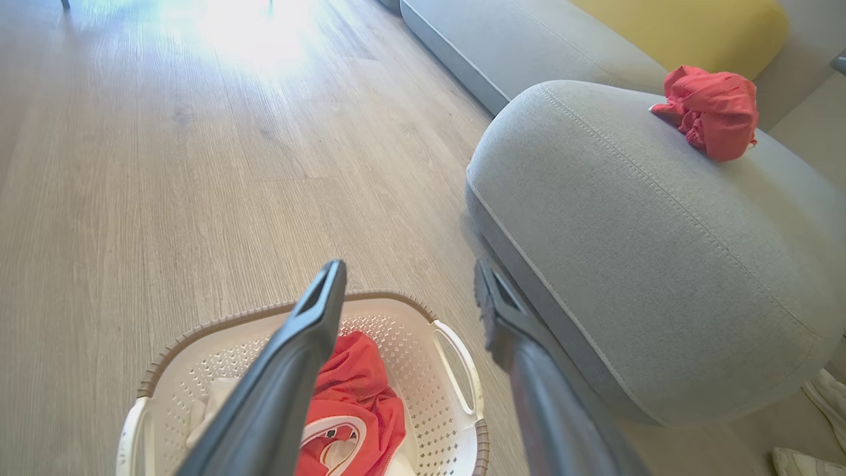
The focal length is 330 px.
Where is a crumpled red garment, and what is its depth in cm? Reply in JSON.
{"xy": [714, 109], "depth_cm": 42.1}
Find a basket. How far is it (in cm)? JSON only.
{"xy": [220, 326], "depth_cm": 30.9}
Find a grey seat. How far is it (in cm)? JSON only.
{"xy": [634, 251], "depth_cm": 43.0}
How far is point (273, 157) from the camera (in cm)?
70.7
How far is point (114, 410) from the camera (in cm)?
35.7
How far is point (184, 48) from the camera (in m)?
0.857
